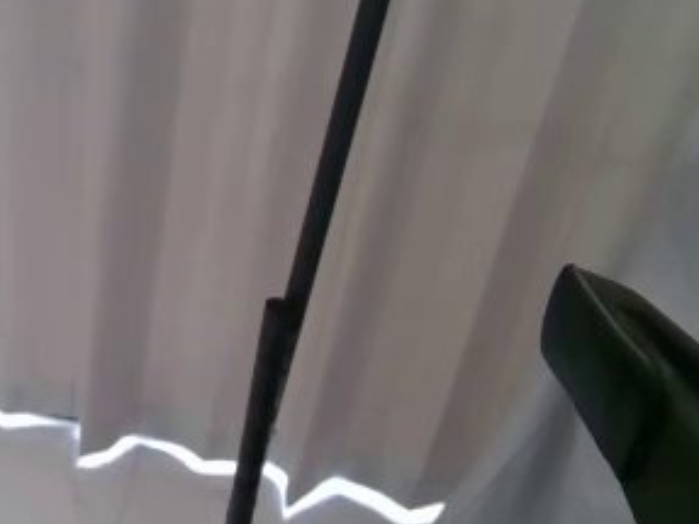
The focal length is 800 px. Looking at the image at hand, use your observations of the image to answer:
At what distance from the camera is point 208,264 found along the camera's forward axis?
1.40 m

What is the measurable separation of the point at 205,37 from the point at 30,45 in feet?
0.90

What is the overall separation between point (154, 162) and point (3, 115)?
0.26 meters

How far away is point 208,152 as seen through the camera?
1314 mm

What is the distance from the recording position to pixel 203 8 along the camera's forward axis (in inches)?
47.83

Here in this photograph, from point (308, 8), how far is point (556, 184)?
45.9 centimetres

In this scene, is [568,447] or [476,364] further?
[476,364]

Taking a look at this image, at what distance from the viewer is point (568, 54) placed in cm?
120.6

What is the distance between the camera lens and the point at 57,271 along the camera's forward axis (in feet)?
4.51

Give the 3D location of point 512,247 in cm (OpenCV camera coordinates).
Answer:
(24.9, -2.1, 134.2)

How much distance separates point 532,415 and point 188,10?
0.79 metres

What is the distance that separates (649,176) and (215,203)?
664mm

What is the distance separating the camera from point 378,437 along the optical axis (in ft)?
5.08

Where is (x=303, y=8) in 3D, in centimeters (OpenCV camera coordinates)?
(-7.2, -36.7, 118.4)

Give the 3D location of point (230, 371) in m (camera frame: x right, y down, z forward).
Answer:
(-0.226, 0.208, 1.483)

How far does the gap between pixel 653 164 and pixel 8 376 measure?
3.887 feet

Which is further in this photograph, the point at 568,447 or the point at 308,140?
the point at 308,140

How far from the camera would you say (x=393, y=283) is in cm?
139.3

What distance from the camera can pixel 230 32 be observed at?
4.002 ft

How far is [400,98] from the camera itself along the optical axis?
48.54 inches

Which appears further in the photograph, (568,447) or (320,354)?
(320,354)

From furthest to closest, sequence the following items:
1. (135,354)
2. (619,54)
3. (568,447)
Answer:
(135,354) > (619,54) > (568,447)

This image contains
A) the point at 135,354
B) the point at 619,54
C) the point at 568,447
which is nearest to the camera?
the point at 568,447
